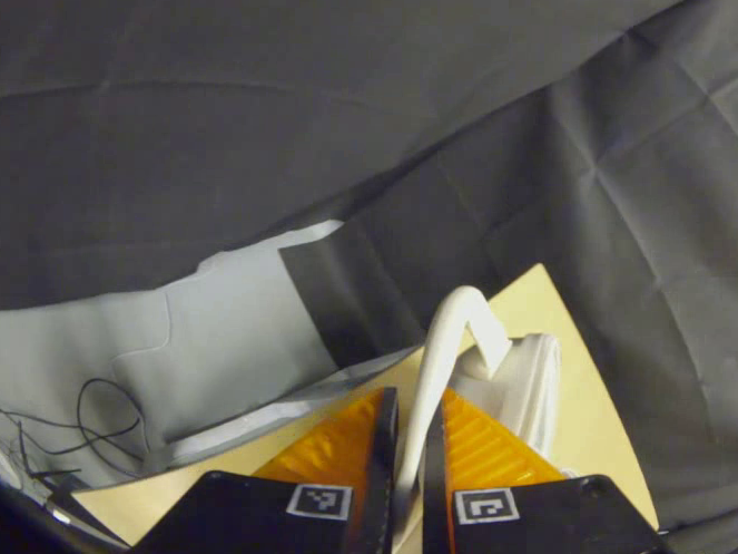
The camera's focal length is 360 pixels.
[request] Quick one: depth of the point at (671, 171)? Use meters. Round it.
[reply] Around 0.60 m.
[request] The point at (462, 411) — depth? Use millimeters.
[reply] Around 124 mm.
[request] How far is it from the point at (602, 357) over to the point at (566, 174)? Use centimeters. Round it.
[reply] Around 58 cm.
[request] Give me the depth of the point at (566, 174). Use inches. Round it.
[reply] Around 31 in.
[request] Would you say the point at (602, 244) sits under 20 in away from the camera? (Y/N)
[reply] N.
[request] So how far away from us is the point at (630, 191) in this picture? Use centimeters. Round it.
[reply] Around 69 cm.
